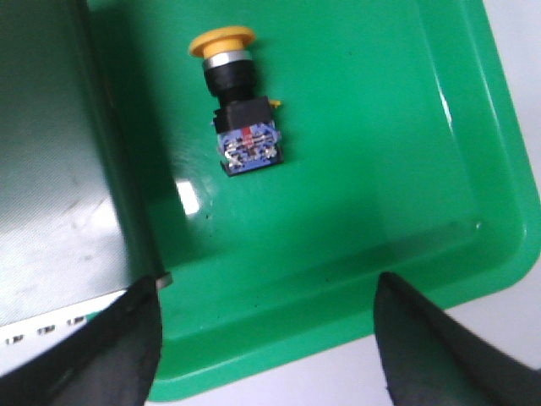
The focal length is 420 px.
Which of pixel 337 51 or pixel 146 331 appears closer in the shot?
pixel 146 331

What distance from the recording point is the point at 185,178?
0.260 metres

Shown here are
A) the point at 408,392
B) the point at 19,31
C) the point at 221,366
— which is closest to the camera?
the point at 408,392

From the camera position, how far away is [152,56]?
0.850ft

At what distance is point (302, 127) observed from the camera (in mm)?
268

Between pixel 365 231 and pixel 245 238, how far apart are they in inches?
3.06

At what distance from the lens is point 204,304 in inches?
10.22

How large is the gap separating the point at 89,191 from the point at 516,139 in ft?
0.778

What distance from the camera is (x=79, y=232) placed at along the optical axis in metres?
0.190

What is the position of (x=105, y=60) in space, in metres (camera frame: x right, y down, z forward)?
(-0.098, -0.080, 0.253)

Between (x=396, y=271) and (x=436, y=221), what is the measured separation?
0.043 m

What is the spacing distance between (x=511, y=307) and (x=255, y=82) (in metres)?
0.222

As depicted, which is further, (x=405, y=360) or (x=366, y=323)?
(x=366, y=323)

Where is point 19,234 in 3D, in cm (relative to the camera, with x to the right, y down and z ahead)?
(-11.1, 1.9, 18.8)

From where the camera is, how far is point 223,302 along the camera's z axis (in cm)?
26.0

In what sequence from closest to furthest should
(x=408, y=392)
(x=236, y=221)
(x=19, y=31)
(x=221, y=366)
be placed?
(x=408, y=392), (x=19, y=31), (x=221, y=366), (x=236, y=221)

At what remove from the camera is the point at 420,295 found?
9.9 centimetres

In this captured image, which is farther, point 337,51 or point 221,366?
point 337,51

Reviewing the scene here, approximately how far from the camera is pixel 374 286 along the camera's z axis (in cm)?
25.8

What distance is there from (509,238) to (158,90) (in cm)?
23.4

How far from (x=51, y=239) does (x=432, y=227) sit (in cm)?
22.2

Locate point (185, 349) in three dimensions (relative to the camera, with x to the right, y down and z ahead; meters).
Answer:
(-0.048, 0.092, 0.246)

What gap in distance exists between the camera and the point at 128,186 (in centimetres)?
19.8
